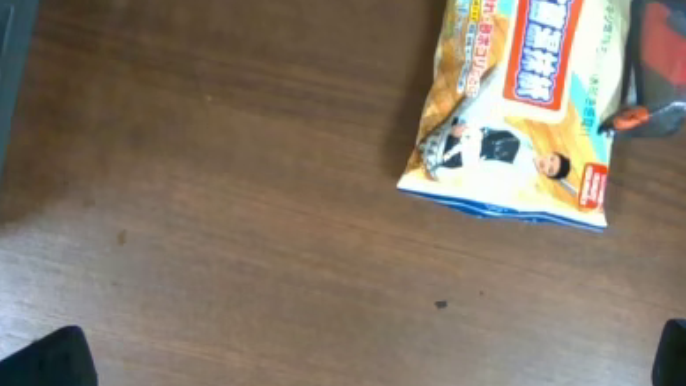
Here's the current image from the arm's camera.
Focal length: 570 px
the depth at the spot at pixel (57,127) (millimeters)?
384mm

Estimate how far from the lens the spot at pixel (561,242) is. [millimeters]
380mm

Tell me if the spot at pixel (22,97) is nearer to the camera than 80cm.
Yes

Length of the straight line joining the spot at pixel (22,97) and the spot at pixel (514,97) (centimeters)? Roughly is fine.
32cm

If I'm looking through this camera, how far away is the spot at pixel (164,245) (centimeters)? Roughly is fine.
39cm

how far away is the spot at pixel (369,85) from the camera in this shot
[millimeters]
376mm

